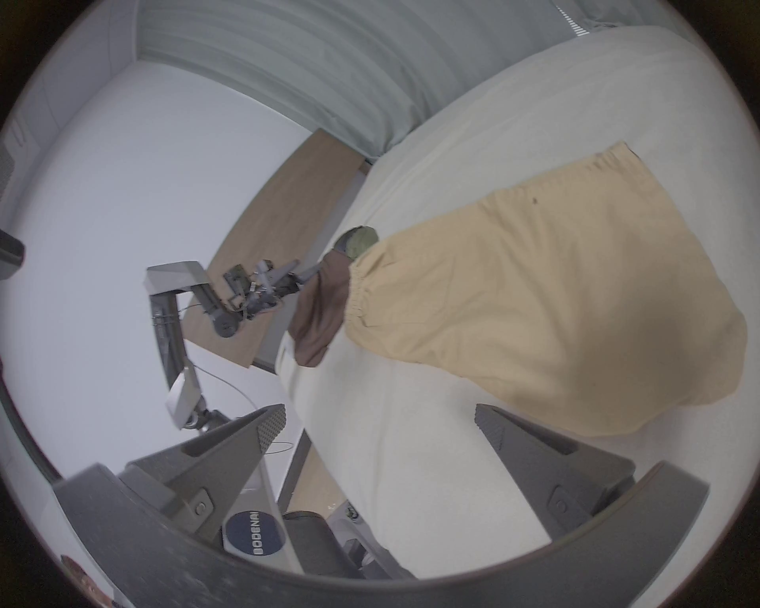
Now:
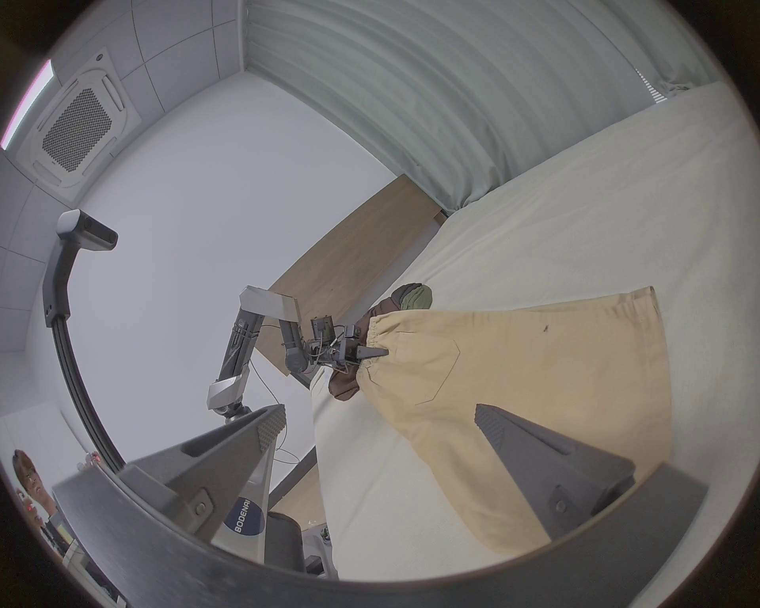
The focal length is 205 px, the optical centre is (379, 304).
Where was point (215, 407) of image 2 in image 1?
[182, 420]
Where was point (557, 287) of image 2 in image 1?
[509, 178]
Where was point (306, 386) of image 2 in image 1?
[272, 371]
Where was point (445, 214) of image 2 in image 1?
[370, 162]
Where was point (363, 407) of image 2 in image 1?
[338, 362]
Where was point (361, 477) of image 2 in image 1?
[367, 432]
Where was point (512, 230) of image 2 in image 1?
[445, 151]
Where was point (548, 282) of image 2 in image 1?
[498, 178]
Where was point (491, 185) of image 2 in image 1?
[412, 124]
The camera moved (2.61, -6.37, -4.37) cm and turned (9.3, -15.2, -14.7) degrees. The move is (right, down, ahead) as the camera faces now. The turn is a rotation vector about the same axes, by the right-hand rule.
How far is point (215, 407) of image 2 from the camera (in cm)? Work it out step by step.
Match in image 1: (182, 420)
Lens distortion: too large to triangulate
Depth ≈ 42.4 cm
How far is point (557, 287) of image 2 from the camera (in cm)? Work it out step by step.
Match in image 1: (509, 178)
Lens distortion: too large to triangulate
Depth ≈ 25.1 cm
